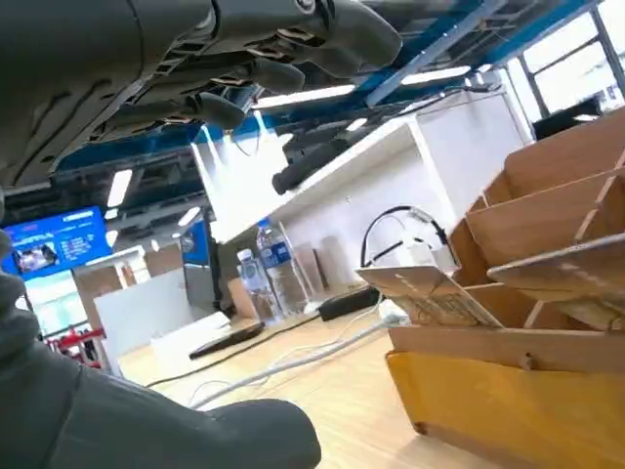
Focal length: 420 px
Operator: From this vantage point, how far off is point (418, 357)? Roughly is fine.
Robot: Approximately 236 millimetres.
Operator: Which of point (601, 282) and point (563, 149) is at the greater distance from the camera?
Robot: Point (563, 149) is further away.
Operator: Give an estimate of the distance between point (418, 357) and point (563, 149). Roughly is fine.
Robot: About 177 millimetres, straight-line.
Operator: From where the camera sits, does point (497, 114) lie nearer than point (290, 279)?
Robot: yep
Operator: the depth at point (411, 336)? Roughly is fine.
Robot: The depth is 238 millimetres.
Operator: Is point (620, 298) less than 300 millimetres from the camera?
Robot: yep
